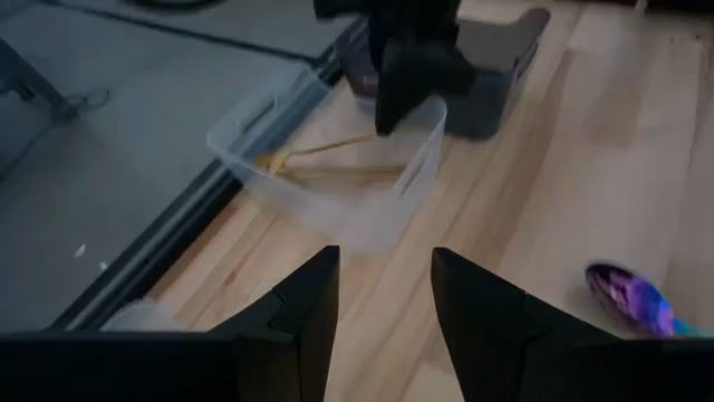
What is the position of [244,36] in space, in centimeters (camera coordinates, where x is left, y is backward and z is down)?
(76.4, -239.6, -112.1)

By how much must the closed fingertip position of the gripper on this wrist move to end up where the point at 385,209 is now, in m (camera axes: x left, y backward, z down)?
(-0.010, -0.172, -0.015)

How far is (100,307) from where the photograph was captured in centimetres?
31.8

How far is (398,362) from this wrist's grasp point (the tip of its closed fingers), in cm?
18.8

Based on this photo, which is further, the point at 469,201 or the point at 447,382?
the point at 469,201

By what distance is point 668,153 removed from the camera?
1.095 ft

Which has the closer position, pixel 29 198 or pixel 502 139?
pixel 502 139

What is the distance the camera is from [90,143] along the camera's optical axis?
1.955 meters

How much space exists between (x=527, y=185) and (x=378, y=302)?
178 millimetres

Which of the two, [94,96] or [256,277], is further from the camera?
[94,96]

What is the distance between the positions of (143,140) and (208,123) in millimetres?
359

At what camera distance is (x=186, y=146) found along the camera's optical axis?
1798 mm

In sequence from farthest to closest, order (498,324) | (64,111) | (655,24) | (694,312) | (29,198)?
1. (64,111)
2. (29,198)
3. (655,24)
4. (694,312)
5. (498,324)

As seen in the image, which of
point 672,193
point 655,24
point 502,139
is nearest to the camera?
point 672,193

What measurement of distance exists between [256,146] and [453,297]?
0.345 m

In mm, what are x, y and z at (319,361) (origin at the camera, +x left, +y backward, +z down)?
(8, -76, 33)

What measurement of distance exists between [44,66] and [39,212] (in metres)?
1.600

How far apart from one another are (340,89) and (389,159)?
13.4 centimetres

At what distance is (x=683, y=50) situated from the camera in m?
0.410

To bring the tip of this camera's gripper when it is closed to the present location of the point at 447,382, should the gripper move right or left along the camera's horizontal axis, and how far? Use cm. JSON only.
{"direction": "right", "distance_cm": 5.3}

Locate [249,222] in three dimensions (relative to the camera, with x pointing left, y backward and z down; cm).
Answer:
(11.2, -36.9, 1.9)

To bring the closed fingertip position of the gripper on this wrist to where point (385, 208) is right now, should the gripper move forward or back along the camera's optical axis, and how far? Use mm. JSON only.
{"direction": "forward", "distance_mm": 171}

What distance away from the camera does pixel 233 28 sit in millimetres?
2489

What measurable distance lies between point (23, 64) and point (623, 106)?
271.4 centimetres

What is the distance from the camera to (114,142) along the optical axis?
1925 mm

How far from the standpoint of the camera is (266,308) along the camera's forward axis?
0.067 m

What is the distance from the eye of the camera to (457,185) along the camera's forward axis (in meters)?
0.354
